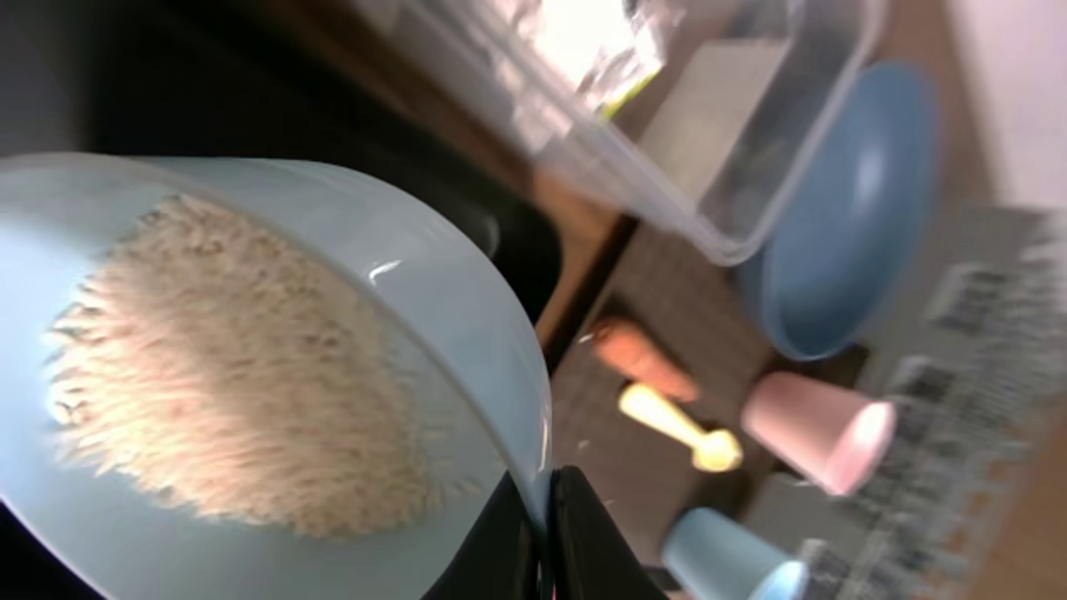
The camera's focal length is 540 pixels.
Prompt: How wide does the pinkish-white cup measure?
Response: roughly 69 millimetres

